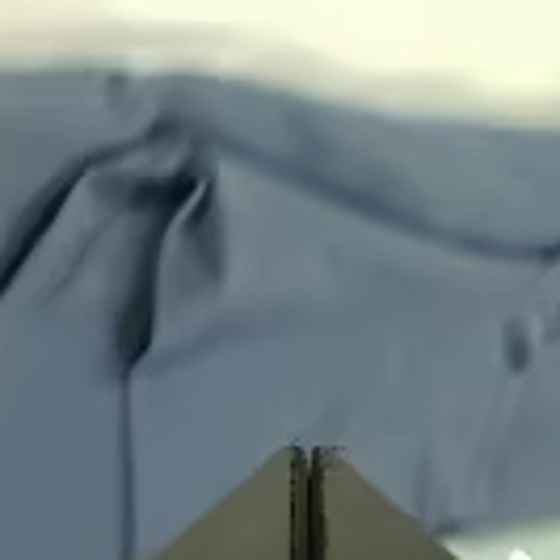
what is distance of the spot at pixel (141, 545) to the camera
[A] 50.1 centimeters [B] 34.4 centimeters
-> [B] 34.4 centimeters
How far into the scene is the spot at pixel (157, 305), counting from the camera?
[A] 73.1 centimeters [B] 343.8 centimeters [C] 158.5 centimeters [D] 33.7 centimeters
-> [D] 33.7 centimeters
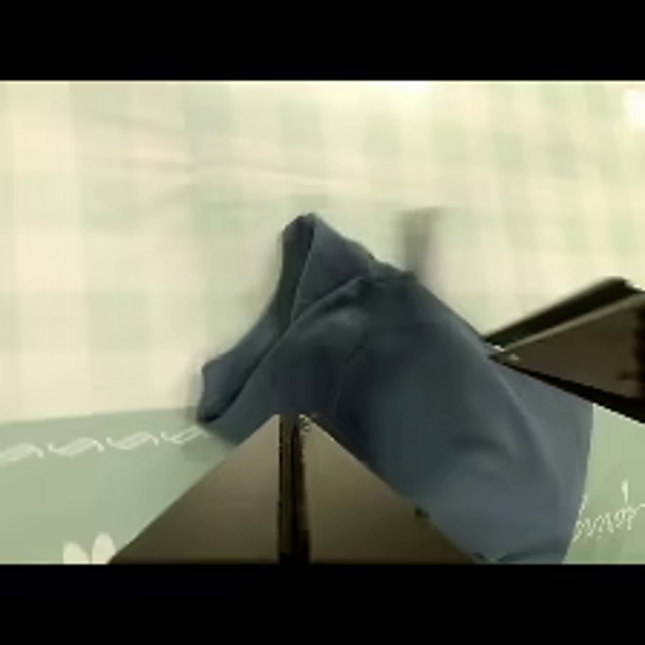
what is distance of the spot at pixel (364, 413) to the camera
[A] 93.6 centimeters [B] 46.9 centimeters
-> [B] 46.9 centimeters
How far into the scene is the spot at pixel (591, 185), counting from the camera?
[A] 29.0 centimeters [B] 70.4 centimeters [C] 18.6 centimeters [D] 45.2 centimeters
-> [B] 70.4 centimeters
